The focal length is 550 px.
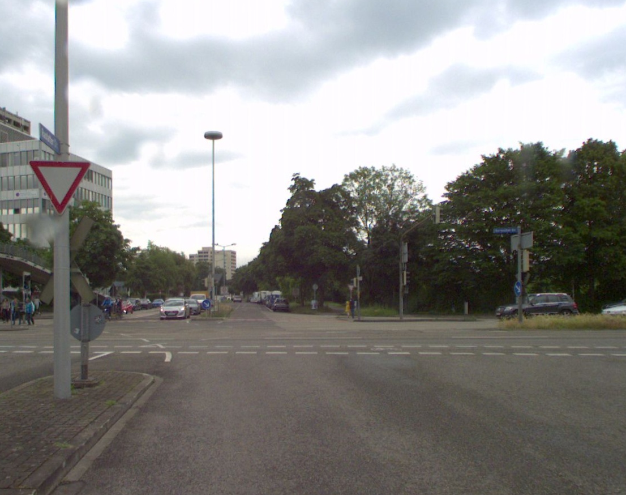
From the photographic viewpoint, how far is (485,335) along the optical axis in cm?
1948

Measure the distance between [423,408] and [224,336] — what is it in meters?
12.6

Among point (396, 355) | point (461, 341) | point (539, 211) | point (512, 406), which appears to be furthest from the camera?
point (539, 211)

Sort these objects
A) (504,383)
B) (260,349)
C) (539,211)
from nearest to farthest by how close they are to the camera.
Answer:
(504,383), (260,349), (539,211)

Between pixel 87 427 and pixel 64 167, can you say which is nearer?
pixel 87 427

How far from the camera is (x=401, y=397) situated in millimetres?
7642

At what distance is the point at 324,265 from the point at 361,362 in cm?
5012

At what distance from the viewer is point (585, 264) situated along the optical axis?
48.5 metres

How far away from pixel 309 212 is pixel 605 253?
2614 cm

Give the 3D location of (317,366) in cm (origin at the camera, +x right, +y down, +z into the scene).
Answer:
(3, 224, 1042)

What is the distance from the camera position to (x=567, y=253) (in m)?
44.8

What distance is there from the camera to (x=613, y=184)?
45.8m

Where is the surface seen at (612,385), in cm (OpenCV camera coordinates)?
(447, 210, 891)

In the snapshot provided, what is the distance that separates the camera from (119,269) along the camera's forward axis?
133 ft

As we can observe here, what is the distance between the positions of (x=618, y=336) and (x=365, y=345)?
31.0 feet

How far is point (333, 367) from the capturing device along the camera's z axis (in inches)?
401

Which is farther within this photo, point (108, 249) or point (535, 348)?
point (108, 249)

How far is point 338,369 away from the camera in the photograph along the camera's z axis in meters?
9.95

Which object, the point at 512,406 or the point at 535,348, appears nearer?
the point at 512,406

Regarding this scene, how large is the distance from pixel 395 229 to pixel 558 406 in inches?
1881

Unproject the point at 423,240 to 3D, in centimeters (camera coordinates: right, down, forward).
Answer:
(967, -50, 5231)

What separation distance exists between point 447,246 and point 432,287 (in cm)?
682

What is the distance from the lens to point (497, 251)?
44.5 m
